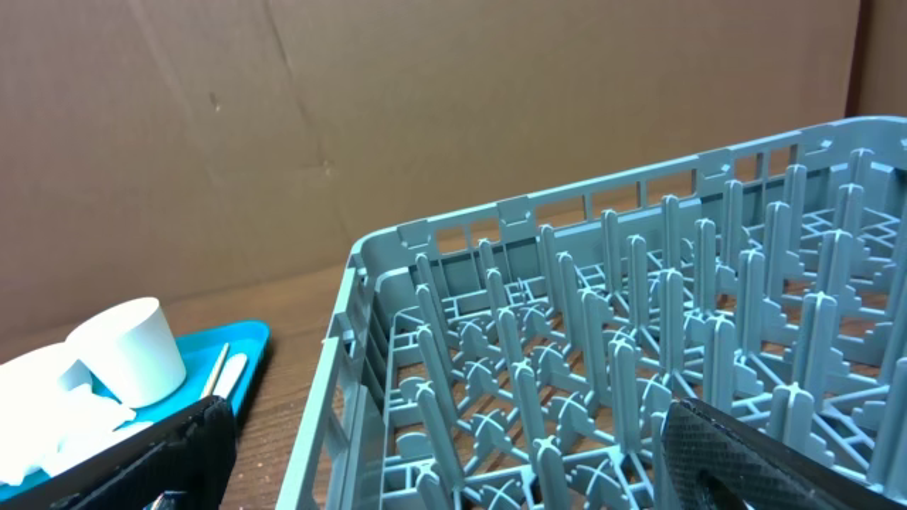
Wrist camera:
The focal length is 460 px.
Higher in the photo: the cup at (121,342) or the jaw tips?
the cup at (121,342)
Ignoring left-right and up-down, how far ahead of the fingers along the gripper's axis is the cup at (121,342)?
24.8cm
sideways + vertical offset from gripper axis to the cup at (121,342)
left 28.2cm / down 15.9cm
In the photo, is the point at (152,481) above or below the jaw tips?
below
